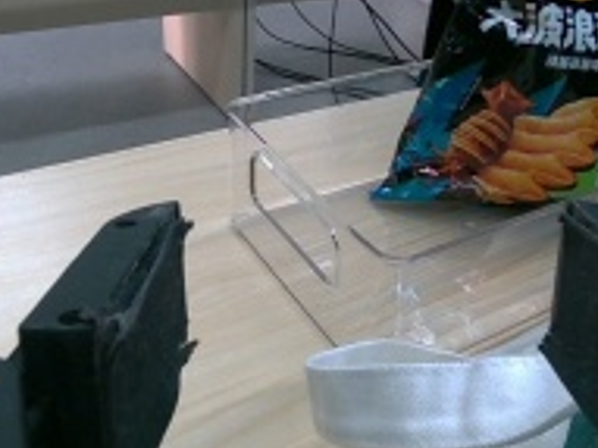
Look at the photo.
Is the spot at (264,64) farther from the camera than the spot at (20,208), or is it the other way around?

The spot at (264,64)

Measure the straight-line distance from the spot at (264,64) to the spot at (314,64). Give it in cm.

15.9 centimeters

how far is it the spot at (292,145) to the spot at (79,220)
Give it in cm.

13.2 centimeters

